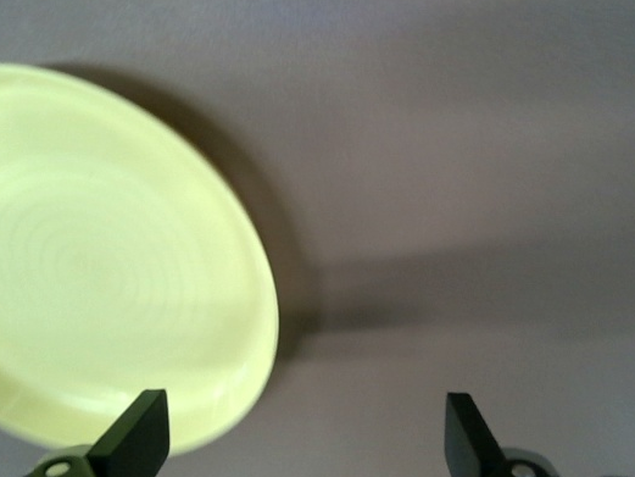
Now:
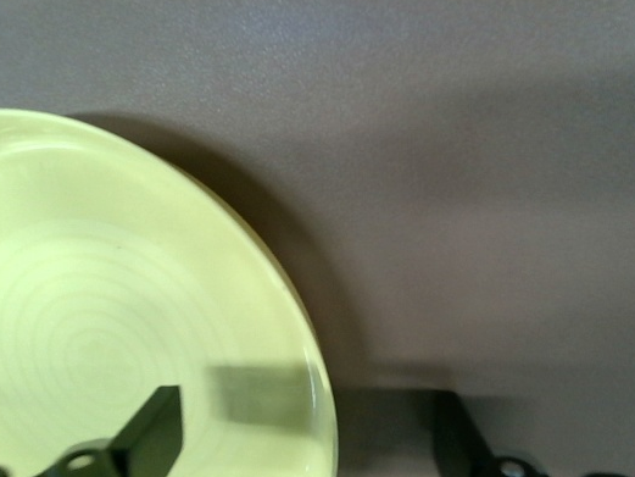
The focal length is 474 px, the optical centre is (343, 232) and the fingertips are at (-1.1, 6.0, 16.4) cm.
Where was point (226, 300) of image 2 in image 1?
[187, 216]
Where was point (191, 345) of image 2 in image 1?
[163, 254]
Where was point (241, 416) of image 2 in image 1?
[205, 306]
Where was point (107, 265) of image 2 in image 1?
[86, 191]
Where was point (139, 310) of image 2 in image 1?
[117, 227]
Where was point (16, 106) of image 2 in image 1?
out of view
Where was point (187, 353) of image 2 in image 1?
[159, 260]
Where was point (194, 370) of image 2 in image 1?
[165, 272]
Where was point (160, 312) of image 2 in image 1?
[135, 228]
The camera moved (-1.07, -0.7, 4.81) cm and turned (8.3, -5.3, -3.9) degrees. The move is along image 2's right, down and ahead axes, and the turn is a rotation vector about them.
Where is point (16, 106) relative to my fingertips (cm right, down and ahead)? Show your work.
Match in image 1: out of view, so can't triangulate
Depth: about 14.7 cm
Right of the camera: about -10.3 cm
Down from the camera: about -4.0 cm
Offset = (right, down, depth) - fingertips = (-10.3, -4.0, 14.7) - (-1.1, 6.0, 16.4) = (-9.2, -10.0, -1.7) cm
Would closing now pinch that exact spot? no
